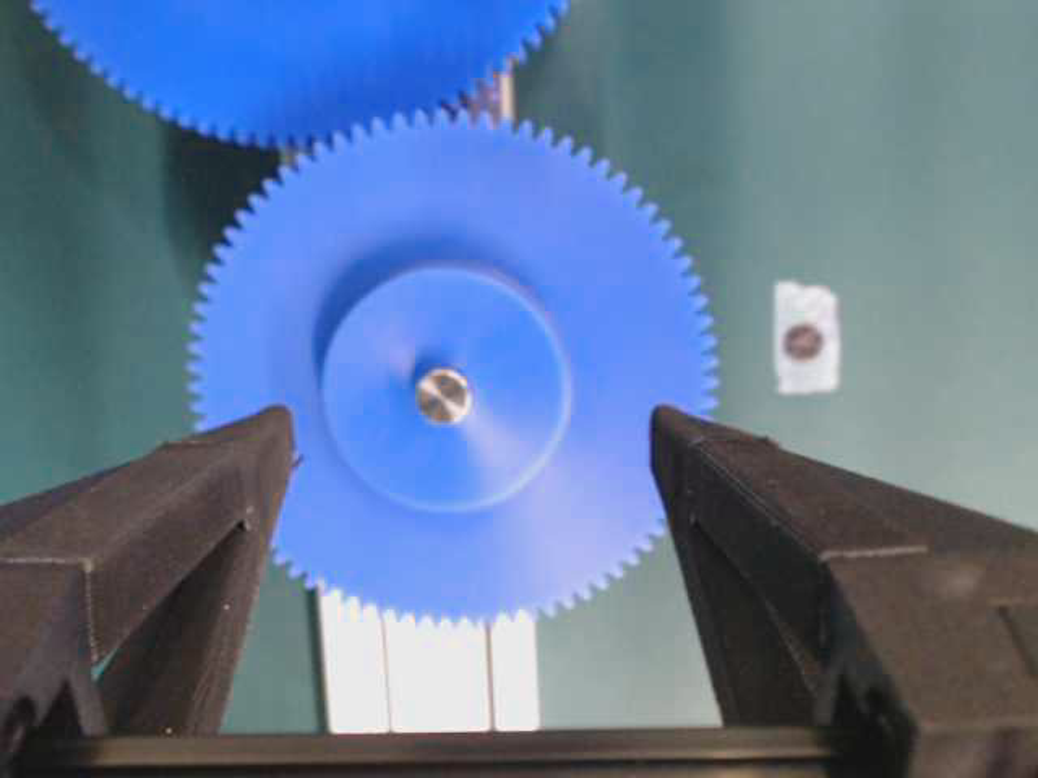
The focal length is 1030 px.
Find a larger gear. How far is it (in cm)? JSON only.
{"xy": [471, 268], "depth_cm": 22.6}
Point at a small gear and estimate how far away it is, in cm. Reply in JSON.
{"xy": [247, 72], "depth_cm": 24.1}
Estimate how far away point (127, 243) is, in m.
0.30
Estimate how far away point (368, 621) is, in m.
0.31
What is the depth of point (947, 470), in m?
0.30
